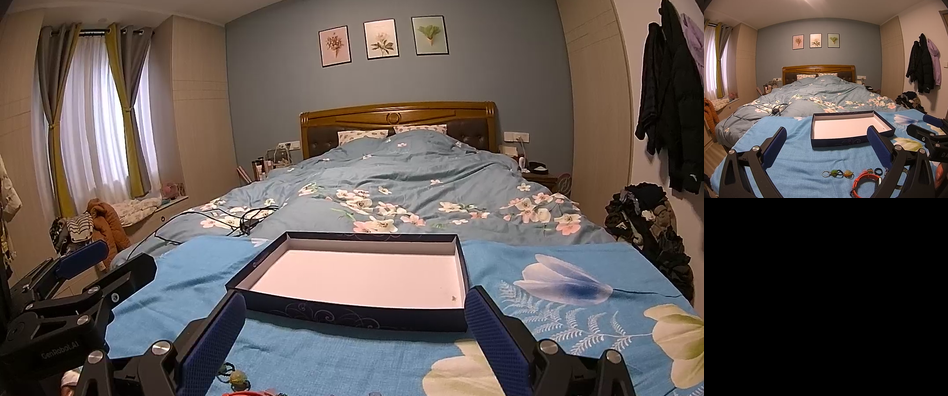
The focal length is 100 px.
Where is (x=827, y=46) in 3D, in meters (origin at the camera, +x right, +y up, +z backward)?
(0.031, 1.291, -2.253)

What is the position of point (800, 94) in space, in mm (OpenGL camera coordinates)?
(-268, 52, -1050)

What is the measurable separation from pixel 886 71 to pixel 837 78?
4.494ft

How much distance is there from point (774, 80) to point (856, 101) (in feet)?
7.352

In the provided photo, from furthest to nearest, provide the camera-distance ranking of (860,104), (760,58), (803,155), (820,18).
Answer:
1. (760,58)
2. (820,18)
3. (860,104)
4. (803,155)

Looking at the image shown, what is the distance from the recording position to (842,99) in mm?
1130

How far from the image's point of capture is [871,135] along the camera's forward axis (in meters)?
0.097

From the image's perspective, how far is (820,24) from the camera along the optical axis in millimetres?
2070

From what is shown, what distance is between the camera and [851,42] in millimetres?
2224

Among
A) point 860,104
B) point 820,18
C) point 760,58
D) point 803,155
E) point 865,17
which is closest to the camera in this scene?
point 803,155

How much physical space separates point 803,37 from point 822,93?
6.026 feet

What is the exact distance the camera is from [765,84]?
8.029ft

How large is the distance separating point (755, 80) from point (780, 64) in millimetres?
936

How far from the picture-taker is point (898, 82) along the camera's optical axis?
1.807 meters

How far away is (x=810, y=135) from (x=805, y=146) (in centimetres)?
4.0

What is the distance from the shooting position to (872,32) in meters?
2.124

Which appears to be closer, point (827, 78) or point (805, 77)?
point (827, 78)

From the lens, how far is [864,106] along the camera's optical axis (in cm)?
87.9

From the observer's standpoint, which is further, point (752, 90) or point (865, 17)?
point (752, 90)

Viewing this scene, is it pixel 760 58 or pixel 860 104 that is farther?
pixel 760 58

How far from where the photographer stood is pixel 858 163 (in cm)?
20.7

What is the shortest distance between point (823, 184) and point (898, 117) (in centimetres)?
47.7

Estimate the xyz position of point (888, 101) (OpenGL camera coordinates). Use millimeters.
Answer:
(635, -30, -875)
